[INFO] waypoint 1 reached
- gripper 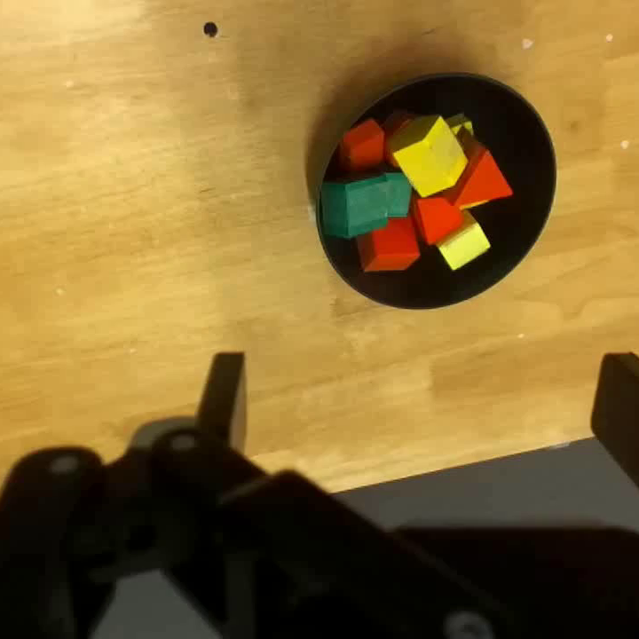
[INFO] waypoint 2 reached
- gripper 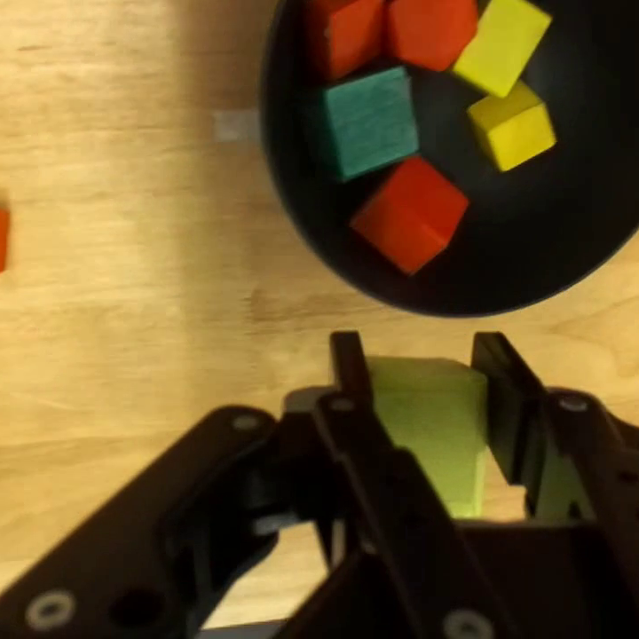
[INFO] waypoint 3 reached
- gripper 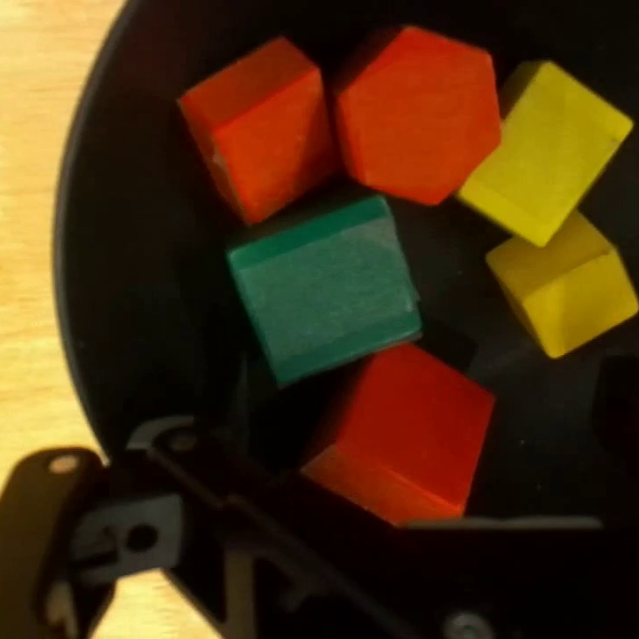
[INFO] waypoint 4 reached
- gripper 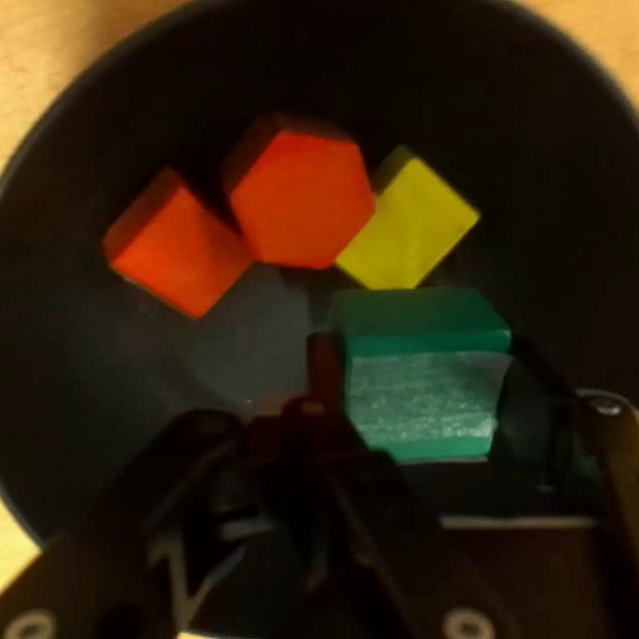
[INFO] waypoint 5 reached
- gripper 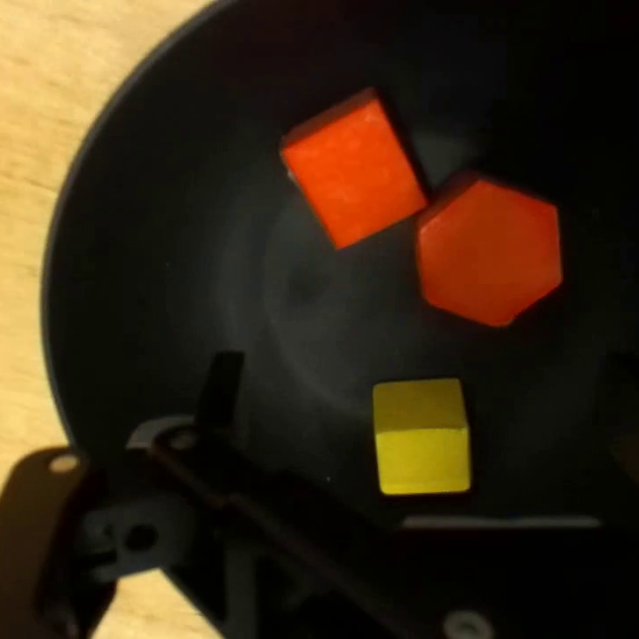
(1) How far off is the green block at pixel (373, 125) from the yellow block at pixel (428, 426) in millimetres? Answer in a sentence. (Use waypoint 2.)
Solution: It's about 161 mm.
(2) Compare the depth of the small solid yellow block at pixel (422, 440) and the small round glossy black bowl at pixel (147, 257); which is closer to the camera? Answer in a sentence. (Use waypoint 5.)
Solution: I'd say the small round glossy black bowl.
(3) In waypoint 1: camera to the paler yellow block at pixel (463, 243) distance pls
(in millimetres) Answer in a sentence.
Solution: That's 489 mm.
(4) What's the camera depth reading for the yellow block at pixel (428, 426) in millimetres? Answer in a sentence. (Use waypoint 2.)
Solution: I'd say 150 mm.
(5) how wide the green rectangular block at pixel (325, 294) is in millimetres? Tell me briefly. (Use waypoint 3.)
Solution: 39 mm or so.
